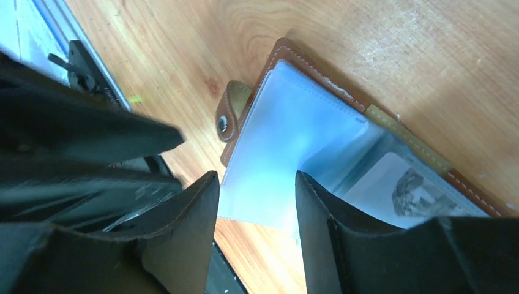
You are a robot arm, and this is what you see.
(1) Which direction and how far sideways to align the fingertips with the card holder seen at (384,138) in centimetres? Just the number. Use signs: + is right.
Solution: 6.6
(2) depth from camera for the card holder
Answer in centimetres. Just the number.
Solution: 12.2
